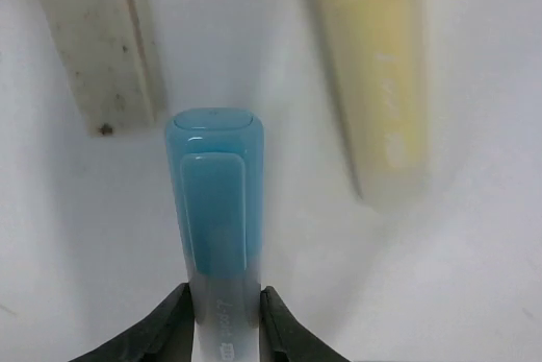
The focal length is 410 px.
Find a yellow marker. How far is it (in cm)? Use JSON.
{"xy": [374, 89], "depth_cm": 11.5}
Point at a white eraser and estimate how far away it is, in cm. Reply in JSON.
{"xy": [103, 58], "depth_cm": 10.1}
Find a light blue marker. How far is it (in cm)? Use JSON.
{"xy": [215, 203], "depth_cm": 10.1}
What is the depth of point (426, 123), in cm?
13.2
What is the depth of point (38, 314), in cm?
19.1
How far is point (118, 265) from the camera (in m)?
0.170
